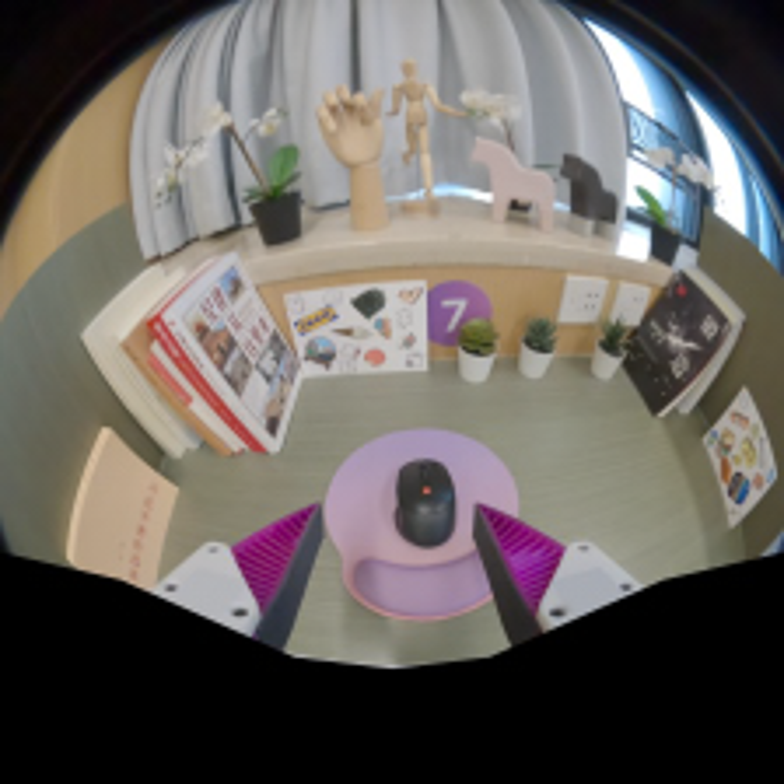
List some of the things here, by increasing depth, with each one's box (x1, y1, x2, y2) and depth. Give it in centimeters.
1. purple mouse pad: [326, 430, 518, 620]; 26.4 cm
2. beige notebook: [122, 322, 234, 455]; 26.4 cm
3. red and white book: [147, 340, 248, 452]; 29.1 cm
4. black computer mouse: [396, 458, 455, 546]; 29.6 cm
5. red and white book: [147, 252, 301, 452]; 32.1 cm
6. black horse figurine: [560, 154, 616, 224]; 35.3 cm
7. potted white orchid: [154, 102, 301, 245]; 37.1 cm
8. pink horse figurine: [472, 136, 556, 231]; 37.9 cm
9. small potted succulent: [592, 318, 630, 382]; 42.7 cm
10. small potted succulent: [458, 318, 497, 382]; 43.2 cm
11. small potted succulent: [518, 318, 556, 378]; 43.6 cm
12. sticker sheet: [284, 280, 427, 378]; 46.2 cm

